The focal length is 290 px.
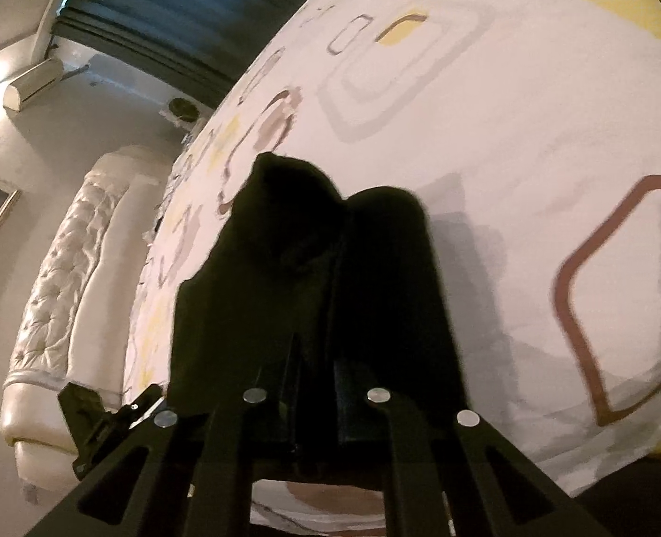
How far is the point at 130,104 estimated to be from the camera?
2039mm

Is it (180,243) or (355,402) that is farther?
(180,243)

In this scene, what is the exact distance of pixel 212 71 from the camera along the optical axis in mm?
2257

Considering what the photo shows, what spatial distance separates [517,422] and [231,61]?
319.9cm

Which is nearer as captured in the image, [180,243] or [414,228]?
[414,228]

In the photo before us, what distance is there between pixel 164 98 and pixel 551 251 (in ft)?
11.20

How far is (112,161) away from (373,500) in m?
2.08

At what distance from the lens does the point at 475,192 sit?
0.16m

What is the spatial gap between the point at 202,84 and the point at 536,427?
330.3 cm

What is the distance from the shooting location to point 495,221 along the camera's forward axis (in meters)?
0.14

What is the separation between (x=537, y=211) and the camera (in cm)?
12.5

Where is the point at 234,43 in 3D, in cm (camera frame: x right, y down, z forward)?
(-90.7, -220.5, 207.3)

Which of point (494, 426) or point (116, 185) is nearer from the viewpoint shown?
point (494, 426)

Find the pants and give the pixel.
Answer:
(298, 255)

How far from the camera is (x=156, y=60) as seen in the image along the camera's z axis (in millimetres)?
1947

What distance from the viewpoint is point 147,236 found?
1.17 meters

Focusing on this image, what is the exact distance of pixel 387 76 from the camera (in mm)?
272

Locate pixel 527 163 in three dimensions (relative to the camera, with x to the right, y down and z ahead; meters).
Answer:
(0.118, -0.062, 0.135)
